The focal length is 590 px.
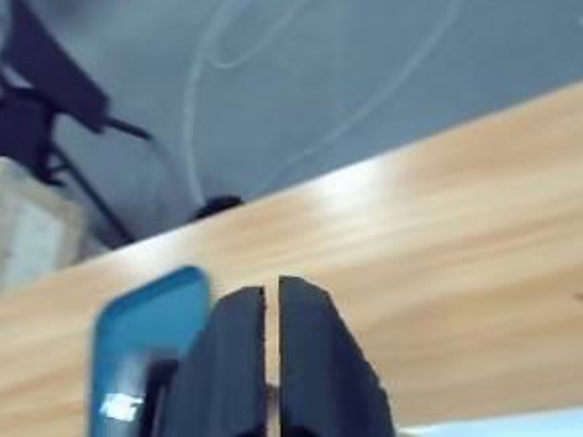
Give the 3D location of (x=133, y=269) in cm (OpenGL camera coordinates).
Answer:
(-18.9, -6.0, -69.3)

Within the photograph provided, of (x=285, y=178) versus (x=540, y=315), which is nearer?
(x=540, y=315)

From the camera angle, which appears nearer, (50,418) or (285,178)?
(50,418)

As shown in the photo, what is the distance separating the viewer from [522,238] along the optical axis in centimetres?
46.7

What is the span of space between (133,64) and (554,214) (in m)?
2.428

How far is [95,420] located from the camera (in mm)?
601

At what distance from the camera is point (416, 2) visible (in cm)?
188.1

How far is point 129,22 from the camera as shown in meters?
2.842

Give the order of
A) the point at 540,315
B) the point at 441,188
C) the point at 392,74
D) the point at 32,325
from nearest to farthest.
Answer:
the point at 540,315 < the point at 441,188 < the point at 32,325 < the point at 392,74

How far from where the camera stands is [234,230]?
0.637 m

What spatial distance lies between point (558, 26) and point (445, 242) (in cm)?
128.6

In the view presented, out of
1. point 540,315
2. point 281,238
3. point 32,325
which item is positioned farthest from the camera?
point 32,325

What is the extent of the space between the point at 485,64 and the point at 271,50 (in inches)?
30.76

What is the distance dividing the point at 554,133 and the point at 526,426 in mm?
355

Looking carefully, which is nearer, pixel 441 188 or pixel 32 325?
pixel 441 188

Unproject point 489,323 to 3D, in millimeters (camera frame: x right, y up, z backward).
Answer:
(149, -79, -443)

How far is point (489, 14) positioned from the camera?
1710 millimetres

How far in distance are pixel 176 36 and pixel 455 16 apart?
1216 millimetres

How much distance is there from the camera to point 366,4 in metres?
1.998

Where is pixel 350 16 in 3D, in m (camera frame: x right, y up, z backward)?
(0.183, 0.624, -2.013)

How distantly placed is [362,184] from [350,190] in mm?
13

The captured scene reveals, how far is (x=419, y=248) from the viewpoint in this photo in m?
0.510

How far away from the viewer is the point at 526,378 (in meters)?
0.409
